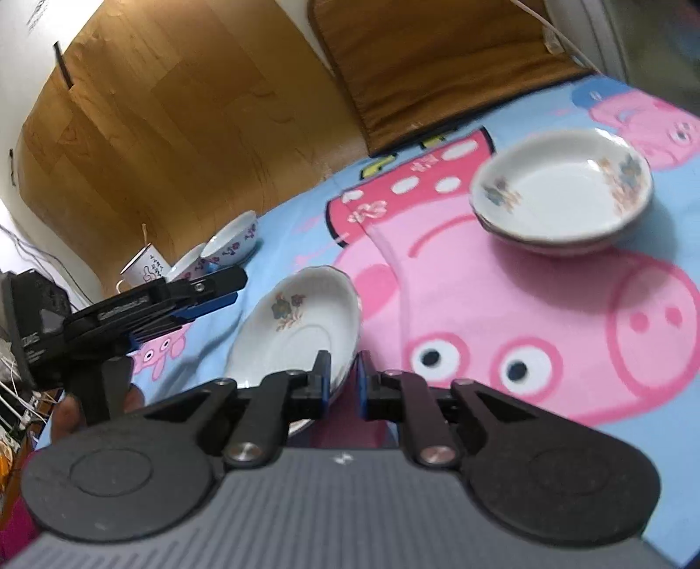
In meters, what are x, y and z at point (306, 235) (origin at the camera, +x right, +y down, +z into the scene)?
(-0.035, -0.048, 0.343)

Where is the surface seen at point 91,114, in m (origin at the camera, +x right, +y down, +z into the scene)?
(-0.484, -0.325, 0.434)

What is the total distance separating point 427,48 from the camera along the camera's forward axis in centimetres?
37.2

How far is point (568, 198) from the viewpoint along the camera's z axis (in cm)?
14.5

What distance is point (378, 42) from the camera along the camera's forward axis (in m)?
0.373

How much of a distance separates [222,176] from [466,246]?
1.575 feet

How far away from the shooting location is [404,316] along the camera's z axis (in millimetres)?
183

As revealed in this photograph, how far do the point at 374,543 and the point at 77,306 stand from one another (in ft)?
3.369

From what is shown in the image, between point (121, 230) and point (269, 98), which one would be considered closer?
point (269, 98)

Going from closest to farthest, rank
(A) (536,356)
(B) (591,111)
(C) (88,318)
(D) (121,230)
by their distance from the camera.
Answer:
(A) (536,356) < (C) (88,318) < (B) (591,111) < (D) (121,230)

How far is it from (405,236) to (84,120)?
0.660 meters

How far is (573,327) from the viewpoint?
11.9 cm

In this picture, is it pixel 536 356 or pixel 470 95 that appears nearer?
pixel 536 356

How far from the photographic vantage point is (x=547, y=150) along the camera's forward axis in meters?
0.172

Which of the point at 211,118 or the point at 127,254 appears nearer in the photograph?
the point at 211,118

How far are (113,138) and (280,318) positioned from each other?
1.908 ft

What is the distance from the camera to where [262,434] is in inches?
2.49

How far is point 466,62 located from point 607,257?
0.404 m

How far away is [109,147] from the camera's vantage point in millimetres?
485

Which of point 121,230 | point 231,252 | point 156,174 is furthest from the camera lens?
point 121,230

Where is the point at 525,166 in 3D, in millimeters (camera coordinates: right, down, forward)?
(122, -75, 180)

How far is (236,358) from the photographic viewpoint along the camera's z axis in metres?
0.174

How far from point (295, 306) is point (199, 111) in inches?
18.11
